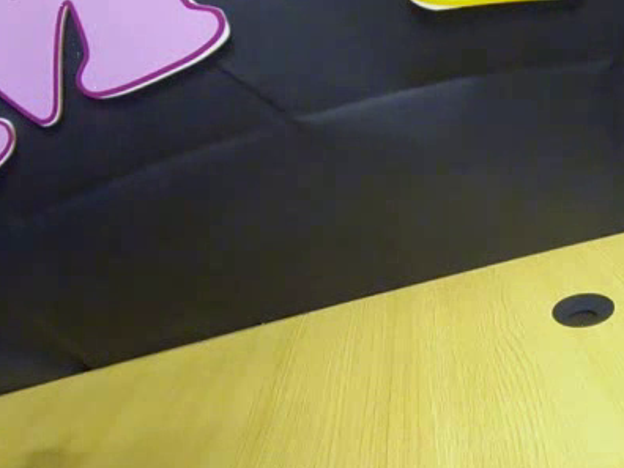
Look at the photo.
- What distance separates point (412,413) from the camera? Answer in inches. Tell me briefly.
- Close to 13.1 in.
- Give the depth of point (440,423) relative to the camera. Answer in inches. Tell me briefly.
- Roughly 12.3 in.
- From the camera, how far is point (616,101)? Answer in inches. Tell me briefly.
- Depth: 15.4 in.
- distance point (511,32) and point (471,57)
Answer in inches. Tell me briefly.
- Approximately 1.7 in.
- How far into the scene is point (462,74), counting from the camera? Answer in inches. Tell me briefly.
- Estimated at 15.9 in.
- What's the depth to point (511,32)? Answer in inches. Tell me briefly.
- Maybe 14.9 in.
- Roughly how far is point (284,59) from point (440,423) in the actual scene? Answer in inches. Tell me briefly.
- roughly 13.8 in
